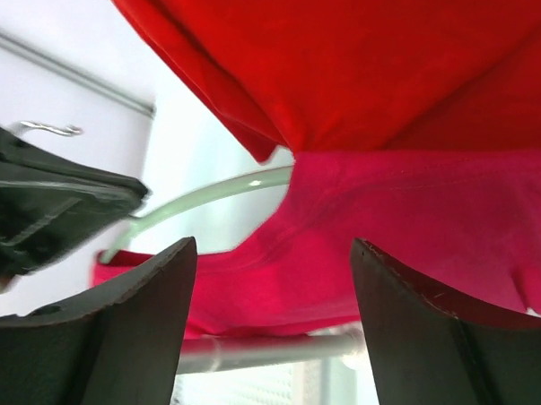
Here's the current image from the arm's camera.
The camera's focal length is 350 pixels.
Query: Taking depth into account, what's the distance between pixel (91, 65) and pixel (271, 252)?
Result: That's roughly 86.6 cm.
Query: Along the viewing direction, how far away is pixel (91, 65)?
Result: The depth is 85.8 cm.
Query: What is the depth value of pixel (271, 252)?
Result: It's about 20.9 cm away.
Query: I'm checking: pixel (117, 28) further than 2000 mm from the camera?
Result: no
